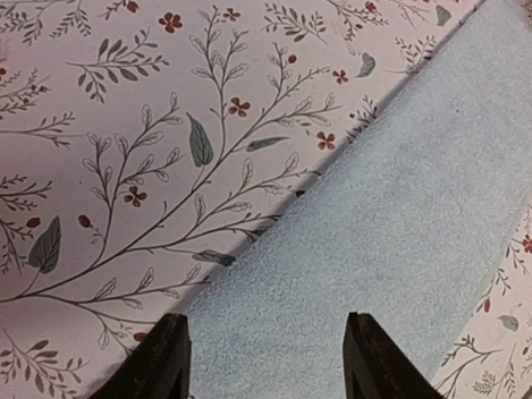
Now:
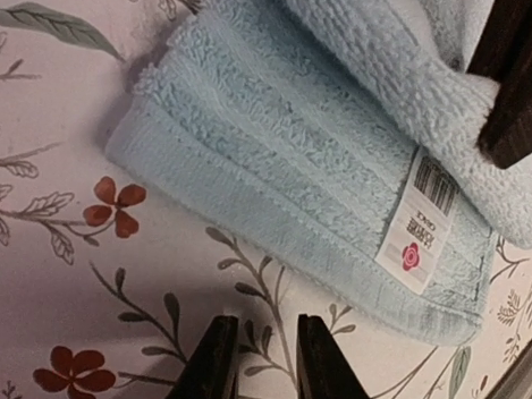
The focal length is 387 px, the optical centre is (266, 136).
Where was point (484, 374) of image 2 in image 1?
out of view
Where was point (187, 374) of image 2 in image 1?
on the gripper
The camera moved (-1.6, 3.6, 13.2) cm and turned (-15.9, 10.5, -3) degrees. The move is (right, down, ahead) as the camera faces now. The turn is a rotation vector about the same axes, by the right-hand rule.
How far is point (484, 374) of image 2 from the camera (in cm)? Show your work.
Match in image 1: out of view, so can't triangulate
Estimated depth ≈ 15.1 cm
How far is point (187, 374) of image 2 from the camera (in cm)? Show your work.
Match in image 1: it moves with the camera, so can't triangulate
Estimated depth ≈ 6.5 cm
